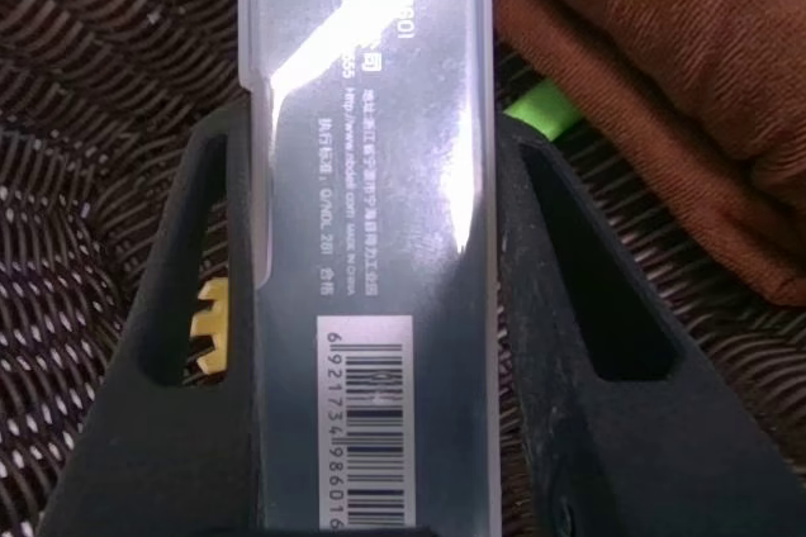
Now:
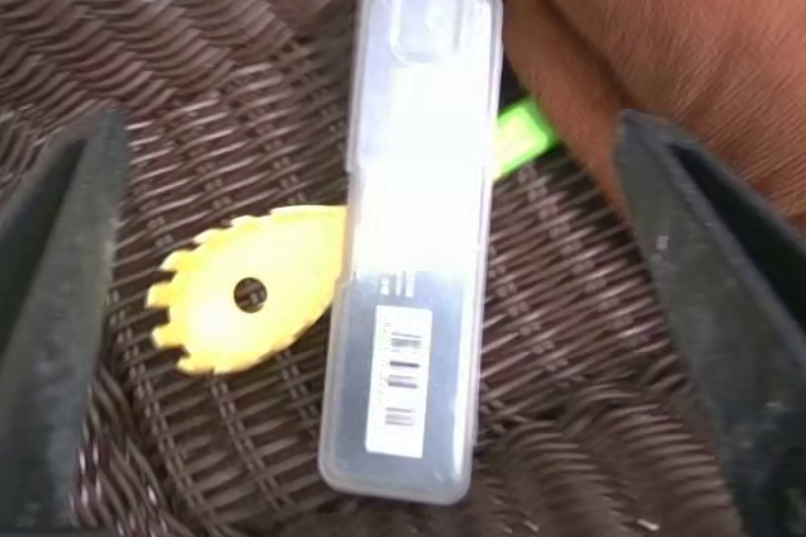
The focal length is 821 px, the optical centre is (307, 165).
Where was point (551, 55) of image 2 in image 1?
[559, 31]
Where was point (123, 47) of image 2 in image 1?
[137, 68]
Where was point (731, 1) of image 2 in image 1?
out of view
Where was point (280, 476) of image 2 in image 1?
hidden
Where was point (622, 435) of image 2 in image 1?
hidden
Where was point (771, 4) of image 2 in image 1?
out of view
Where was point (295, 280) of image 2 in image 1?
hidden
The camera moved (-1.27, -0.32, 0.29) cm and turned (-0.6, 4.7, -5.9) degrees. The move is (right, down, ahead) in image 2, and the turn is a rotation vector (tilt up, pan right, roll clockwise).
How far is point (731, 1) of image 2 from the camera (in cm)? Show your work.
In image 1: out of view, so can't triangulate
Depth by eye: about 16.1 cm
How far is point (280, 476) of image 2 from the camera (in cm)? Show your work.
In image 1: hidden, so can't triangulate
Depth by eye: about 22.8 cm
